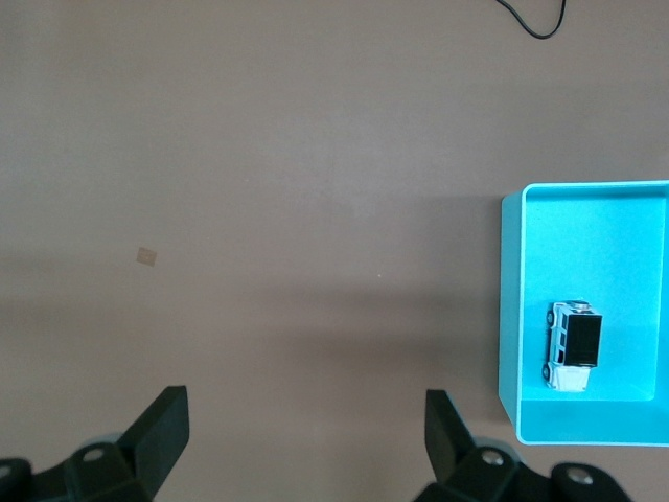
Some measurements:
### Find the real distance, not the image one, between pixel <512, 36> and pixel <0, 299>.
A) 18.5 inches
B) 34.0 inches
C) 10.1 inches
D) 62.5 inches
B

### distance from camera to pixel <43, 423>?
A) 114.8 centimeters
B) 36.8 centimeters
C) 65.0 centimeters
C

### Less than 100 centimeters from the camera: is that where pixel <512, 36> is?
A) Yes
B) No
A

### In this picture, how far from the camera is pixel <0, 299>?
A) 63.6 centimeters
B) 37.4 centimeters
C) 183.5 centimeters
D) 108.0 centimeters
A

